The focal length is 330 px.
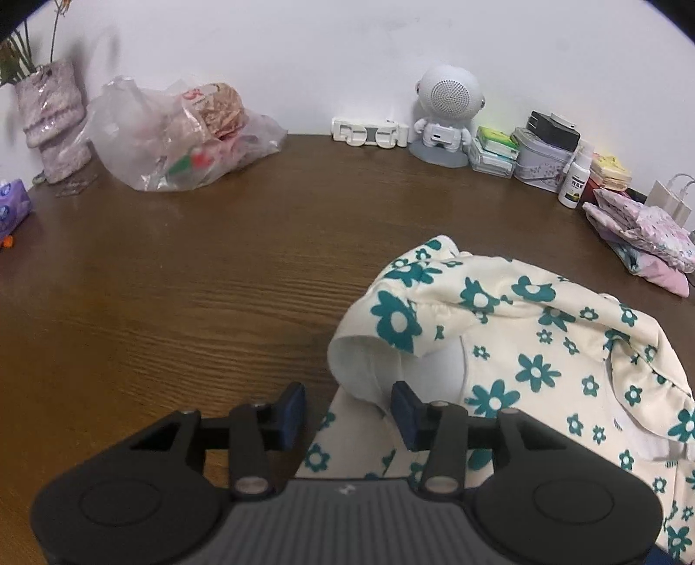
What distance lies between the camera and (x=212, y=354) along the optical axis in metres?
0.190

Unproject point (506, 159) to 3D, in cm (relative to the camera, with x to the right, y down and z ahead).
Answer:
(20.8, -20.7, 36.7)

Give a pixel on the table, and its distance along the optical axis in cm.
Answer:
(173, 283), 22.7 cm

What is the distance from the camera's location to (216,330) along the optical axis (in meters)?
0.202

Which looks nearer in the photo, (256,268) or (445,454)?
(445,454)

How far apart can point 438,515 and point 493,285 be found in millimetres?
146

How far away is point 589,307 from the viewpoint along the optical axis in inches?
6.33

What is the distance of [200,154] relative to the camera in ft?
1.033

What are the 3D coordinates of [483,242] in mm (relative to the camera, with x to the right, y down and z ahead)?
(120, -64, 275)

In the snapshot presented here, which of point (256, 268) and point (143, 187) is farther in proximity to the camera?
point (143, 187)

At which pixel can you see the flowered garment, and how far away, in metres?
[543,348], 0.161 metres

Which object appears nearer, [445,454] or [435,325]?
[445,454]

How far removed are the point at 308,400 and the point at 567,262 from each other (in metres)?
0.276

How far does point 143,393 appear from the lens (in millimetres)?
168

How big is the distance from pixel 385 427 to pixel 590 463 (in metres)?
0.114

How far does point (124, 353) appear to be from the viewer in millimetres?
184

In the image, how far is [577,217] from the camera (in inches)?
13.10

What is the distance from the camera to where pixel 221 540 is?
0.133 feet

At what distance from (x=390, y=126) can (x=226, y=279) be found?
315 mm
